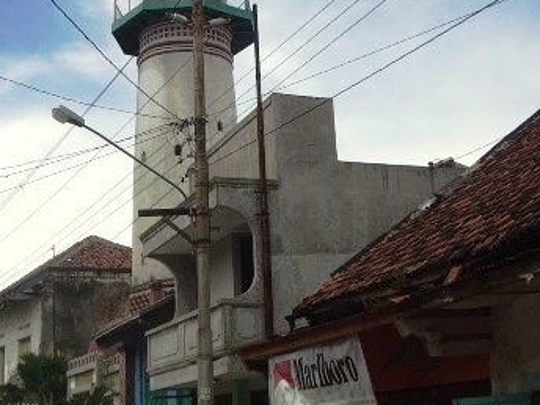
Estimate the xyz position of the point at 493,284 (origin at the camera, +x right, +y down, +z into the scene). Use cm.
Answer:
(214, 79, 974)

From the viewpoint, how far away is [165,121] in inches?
1251

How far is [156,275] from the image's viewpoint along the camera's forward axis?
1247 inches

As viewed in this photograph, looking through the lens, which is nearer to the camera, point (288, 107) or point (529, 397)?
point (529, 397)

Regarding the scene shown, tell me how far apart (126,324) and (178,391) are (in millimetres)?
3259

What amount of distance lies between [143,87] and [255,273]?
14906 mm

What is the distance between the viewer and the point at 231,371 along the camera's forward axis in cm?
1932

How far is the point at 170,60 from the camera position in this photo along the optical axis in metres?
32.4

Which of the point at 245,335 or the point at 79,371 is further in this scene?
the point at 79,371

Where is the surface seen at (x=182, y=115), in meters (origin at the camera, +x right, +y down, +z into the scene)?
(-2.84, -2.84, 32.01)

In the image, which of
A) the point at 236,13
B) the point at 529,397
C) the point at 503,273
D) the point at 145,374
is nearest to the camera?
the point at 503,273

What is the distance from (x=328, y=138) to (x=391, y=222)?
2.34 m

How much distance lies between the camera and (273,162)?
66.3 feet

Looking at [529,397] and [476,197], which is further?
[476,197]

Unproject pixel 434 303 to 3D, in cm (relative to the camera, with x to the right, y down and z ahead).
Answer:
(168, 104, 1040)

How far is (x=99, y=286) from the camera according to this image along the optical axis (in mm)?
38042

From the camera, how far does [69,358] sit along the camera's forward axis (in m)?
36.4

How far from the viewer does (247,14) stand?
113 feet

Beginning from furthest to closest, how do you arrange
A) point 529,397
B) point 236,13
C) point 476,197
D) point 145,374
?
point 236,13, point 145,374, point 476,197, point 529,397

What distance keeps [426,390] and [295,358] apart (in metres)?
1.83

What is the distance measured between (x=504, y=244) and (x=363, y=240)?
10.6 m

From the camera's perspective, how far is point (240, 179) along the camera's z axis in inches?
765

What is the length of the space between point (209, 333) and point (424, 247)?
4259 mm
